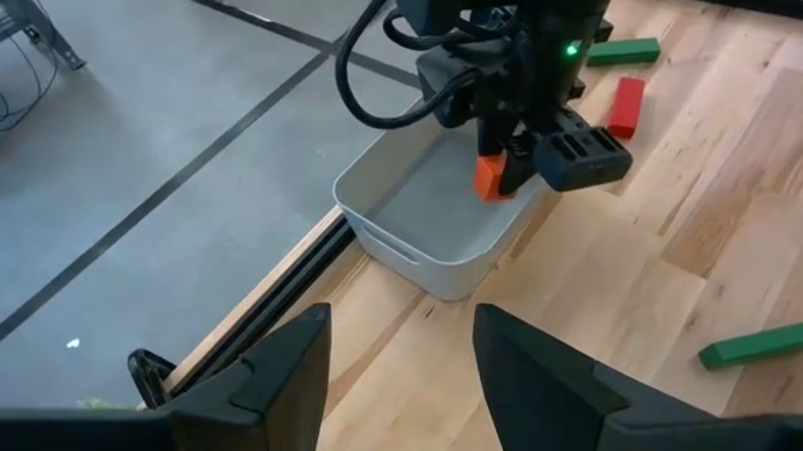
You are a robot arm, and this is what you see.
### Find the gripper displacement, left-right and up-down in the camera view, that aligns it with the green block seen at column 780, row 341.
0.269 meters to the right and 0.105 meters down.

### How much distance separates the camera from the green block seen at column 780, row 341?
About 0.297 meters.

